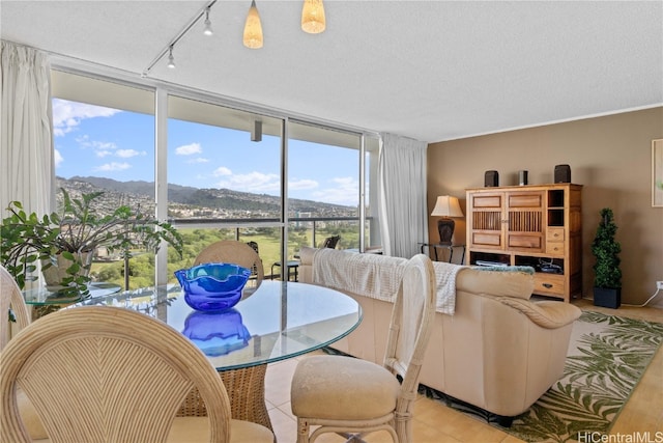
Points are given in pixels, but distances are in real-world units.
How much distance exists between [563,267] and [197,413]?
14.9 feet

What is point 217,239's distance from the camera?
4066mm

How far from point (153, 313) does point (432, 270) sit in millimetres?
1127

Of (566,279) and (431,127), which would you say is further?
(431,127)

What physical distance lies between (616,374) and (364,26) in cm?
292

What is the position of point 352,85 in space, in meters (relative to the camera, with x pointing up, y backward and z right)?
(1.30, -3.54, 0.20)

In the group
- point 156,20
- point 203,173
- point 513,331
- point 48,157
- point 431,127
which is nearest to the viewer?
point 513,331

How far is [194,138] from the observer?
3.93 m

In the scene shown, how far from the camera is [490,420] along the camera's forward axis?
79.0 inches

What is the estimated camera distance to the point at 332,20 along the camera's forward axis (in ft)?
7.64

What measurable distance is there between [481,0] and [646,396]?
100 inches

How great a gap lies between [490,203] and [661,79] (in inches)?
86.8

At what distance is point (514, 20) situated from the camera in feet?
7.64

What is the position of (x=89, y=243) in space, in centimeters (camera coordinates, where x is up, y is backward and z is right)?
(-12, -205, -134)

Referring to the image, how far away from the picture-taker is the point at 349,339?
275 cm

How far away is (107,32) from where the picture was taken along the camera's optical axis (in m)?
2.52

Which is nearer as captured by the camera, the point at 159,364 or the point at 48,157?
the point at 159,364

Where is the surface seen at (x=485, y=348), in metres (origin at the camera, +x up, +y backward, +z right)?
(-0.66, -1.92, 0.80)

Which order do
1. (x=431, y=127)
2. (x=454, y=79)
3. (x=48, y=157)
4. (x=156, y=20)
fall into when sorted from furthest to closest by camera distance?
(x=431, y=127)
(x=454, y=79)
(x=48, y=157)
(x=156, y=20)

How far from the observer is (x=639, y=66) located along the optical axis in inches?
121

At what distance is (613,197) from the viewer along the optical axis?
14.9ft

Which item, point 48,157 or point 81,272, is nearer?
point 81,272

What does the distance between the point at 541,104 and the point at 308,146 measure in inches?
111
